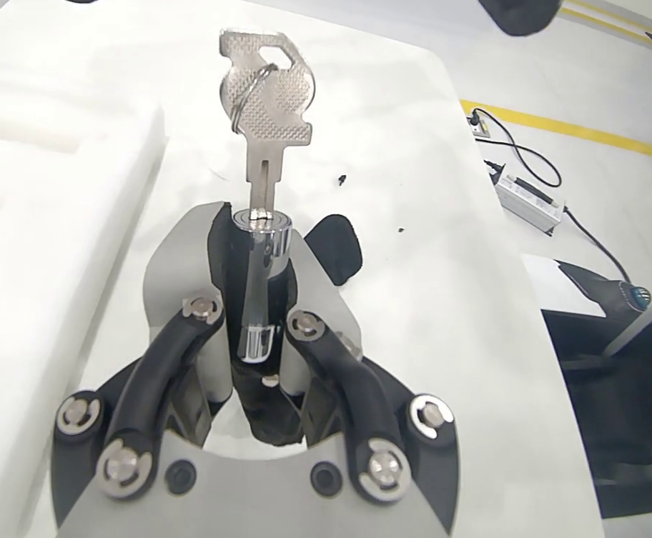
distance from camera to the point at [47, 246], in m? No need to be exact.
0.18m.
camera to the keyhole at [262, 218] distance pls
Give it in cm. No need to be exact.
11cm.
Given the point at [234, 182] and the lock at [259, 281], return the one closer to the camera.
The lock at [259, 281].
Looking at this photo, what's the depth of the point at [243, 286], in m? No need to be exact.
0.11m.
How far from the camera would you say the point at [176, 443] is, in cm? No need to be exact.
6cm.
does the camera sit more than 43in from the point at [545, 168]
Yes.
